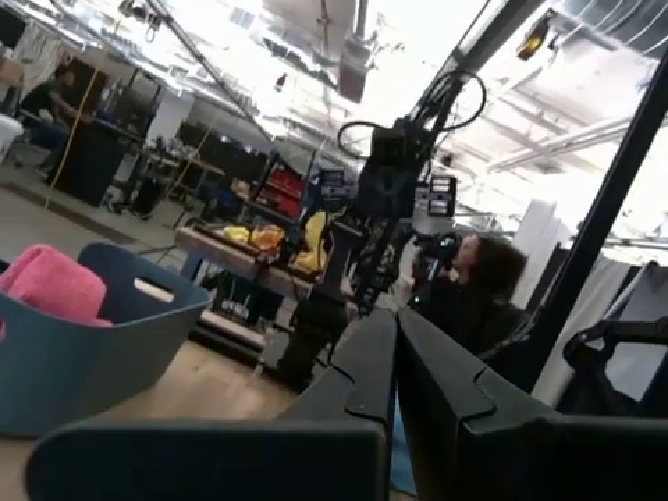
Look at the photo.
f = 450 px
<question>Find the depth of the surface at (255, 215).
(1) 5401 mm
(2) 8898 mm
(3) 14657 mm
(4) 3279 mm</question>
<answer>4</answer>
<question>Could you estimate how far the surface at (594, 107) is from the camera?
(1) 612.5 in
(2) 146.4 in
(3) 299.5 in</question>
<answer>2</answer>
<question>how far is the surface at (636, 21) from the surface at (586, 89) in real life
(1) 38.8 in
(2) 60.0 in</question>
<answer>2</answer>
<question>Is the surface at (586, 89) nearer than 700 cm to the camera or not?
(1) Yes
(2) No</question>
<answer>1</answer>
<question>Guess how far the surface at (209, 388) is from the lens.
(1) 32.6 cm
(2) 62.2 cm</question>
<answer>2</answer>
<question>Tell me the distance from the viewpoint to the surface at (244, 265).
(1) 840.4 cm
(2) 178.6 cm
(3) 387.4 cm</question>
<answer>2</answer>
